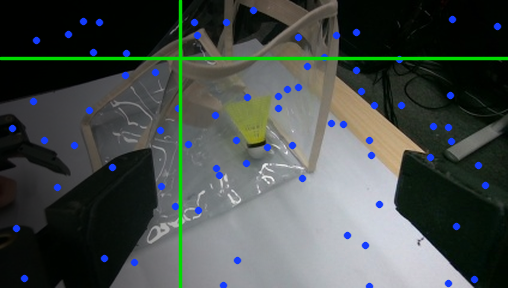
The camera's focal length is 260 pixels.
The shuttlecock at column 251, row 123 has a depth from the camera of 0.330 meters.
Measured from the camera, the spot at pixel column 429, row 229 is 0.079 meters away.
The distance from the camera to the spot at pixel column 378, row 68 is 1.535 meters.
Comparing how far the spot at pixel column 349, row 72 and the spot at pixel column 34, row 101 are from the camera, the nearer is the spot at pixel column 34, row 101.
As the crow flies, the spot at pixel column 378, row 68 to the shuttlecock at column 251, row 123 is 1.475 meters.
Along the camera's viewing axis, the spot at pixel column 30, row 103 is 0.382 meters out.
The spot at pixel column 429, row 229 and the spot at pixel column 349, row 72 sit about 1.621 meters from each other.
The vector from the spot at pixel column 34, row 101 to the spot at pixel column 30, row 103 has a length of 0.006 meters.
